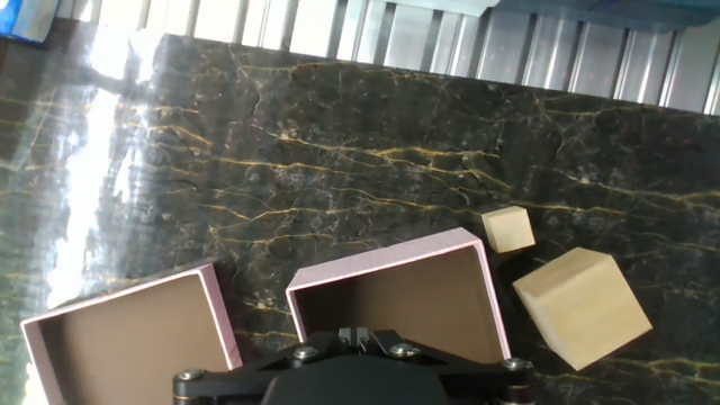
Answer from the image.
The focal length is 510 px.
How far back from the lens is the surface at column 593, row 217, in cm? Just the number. 43.4
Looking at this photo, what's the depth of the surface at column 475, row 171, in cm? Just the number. 43.2
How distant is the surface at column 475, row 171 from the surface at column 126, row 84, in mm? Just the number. 301
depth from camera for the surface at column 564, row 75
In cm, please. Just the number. 42.8
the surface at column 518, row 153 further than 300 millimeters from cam Yes
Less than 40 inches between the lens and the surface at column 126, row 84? Yes
